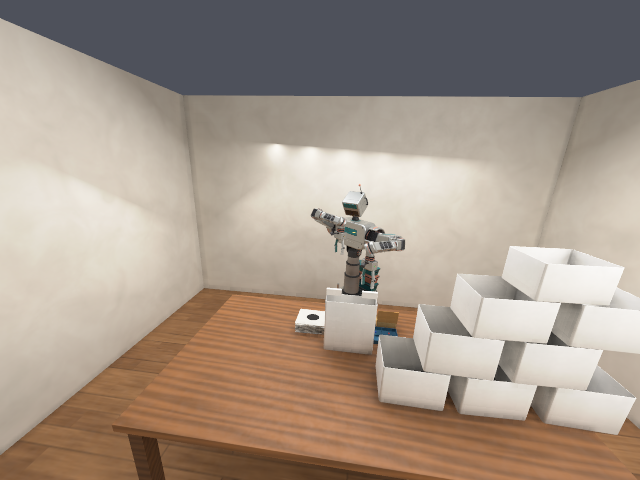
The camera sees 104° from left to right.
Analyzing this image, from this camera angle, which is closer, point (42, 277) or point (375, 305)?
point (375, 305)

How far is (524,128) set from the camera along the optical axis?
2.71 metres

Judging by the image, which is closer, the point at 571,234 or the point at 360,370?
the point at 360,370

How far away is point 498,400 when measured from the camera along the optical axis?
113.1 cm

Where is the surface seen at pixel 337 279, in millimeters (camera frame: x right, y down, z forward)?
(244, 550, 3482)

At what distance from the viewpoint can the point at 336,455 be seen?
0.99 metres

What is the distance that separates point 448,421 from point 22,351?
262.8cm

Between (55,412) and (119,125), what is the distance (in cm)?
236.0

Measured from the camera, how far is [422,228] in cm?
314.5

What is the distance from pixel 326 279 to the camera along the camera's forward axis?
11.491 feet

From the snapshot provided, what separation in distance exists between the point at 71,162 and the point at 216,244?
1.84m

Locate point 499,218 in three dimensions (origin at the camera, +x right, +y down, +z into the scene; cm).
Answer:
(215.4, -25.8, 300.2)

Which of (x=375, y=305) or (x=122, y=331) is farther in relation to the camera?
(x=122, y=331)

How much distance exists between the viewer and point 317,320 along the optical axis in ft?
5.67

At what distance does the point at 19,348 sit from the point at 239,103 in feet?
9.50

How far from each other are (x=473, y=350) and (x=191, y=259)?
339.1 centimetres

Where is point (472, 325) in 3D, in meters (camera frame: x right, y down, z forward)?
(0.647, 0.363, 1.061)

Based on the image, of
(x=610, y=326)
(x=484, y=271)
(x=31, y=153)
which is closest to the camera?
(x=610, y=326)

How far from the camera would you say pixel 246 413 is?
1.14 metres

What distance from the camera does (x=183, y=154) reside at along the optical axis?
3132mm

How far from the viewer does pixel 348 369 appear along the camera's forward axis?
1410 mm

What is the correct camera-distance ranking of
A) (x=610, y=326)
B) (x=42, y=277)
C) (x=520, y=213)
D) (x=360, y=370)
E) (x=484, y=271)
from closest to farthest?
(x=610, y=326) → (x=360, y=370) → (x=42, y=277) → (x=520, y=213) → (x=484, y=271)

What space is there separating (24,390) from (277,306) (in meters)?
1.76
